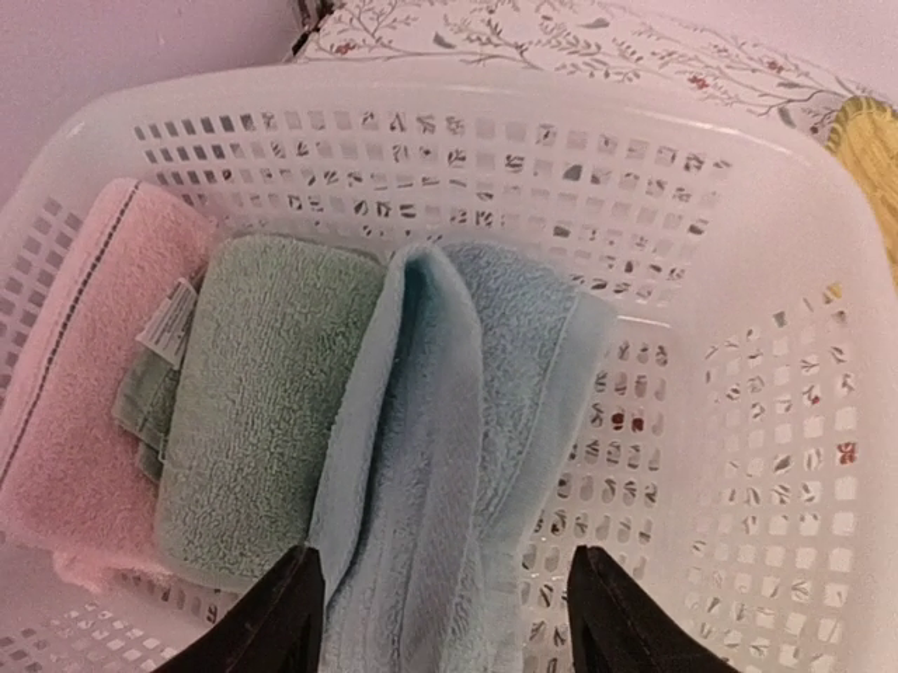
Prompt: Moving sideways at a steady speed, the pink towel at (x=76, y=497) would exit the picture quickest by heading which way, right or left?
Response: left

Prompt: Splitting the image down the middle and listing items per half, on which half's list, left or right, does the pink towel at (x=76, y=497) appear?
Response: left

